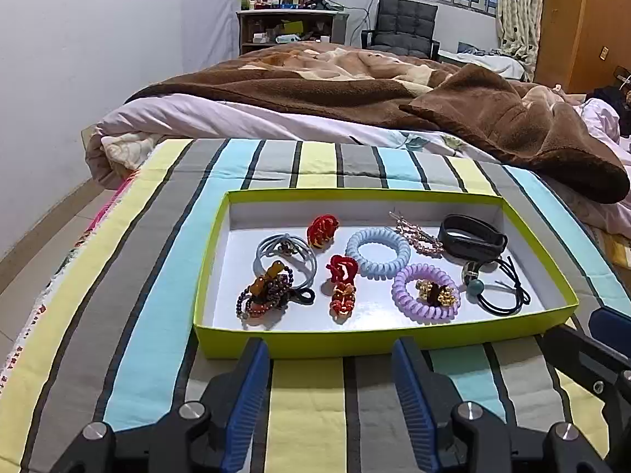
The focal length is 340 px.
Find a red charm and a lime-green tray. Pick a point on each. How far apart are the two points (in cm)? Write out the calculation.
Red charm: at (323, 228), depth ~ 27.5 cm
Lime-green tray: at (249, 215), depth ~ 30.0 cm
Gap across the image ~ 6.8 cm
Depth gap = 30.0 - 27.5 = 2.5 cm
Distance = sqrt(gap across the image**2 + depth gap**2) = sqrt(6.8**2 + 2.5**2) = 7.2 cm
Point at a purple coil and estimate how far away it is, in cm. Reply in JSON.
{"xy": [406, 302], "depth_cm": 23.7}
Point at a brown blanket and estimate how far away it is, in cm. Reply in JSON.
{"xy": [470, 103], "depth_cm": 68.6}
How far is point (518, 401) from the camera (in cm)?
18.6
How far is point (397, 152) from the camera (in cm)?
44.6
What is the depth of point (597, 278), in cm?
27.8
